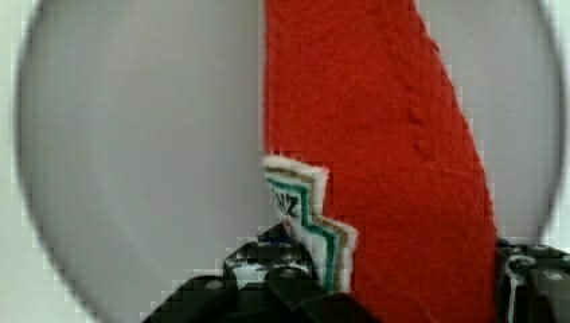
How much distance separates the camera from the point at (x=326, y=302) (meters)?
around 0.088 m

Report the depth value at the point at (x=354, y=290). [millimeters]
around 130 mm

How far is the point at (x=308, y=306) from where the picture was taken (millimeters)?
around 86 mm

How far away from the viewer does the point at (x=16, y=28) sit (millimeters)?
around 169 mm

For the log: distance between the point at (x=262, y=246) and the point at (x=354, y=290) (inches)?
around 1.3 in

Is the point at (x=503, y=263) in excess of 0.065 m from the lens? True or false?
true

